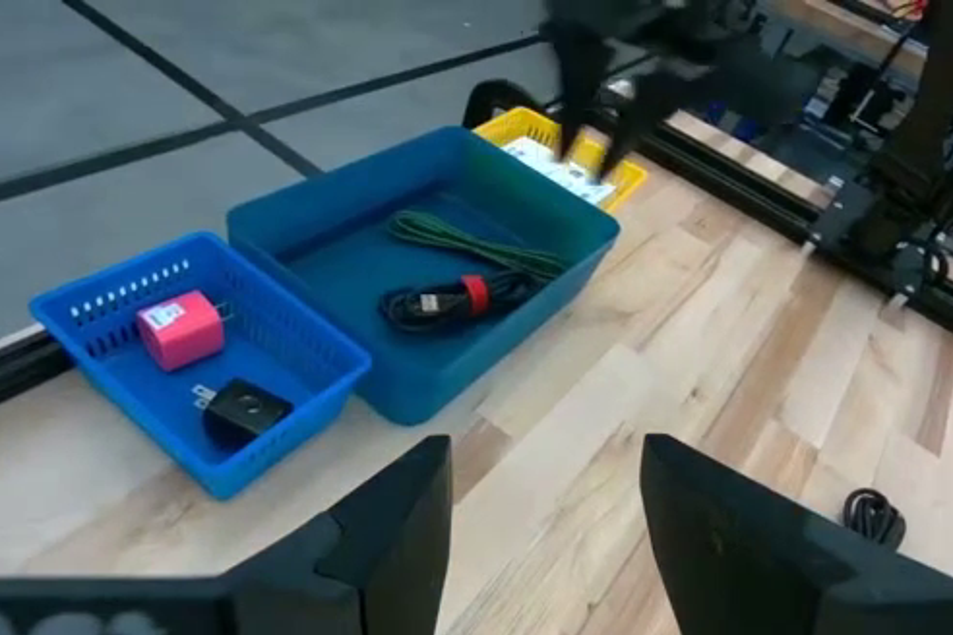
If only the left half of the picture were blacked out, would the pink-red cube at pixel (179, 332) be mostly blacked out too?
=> yes
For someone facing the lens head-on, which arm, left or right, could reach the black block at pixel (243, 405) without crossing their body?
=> right
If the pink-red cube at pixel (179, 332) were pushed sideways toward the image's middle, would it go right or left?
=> right
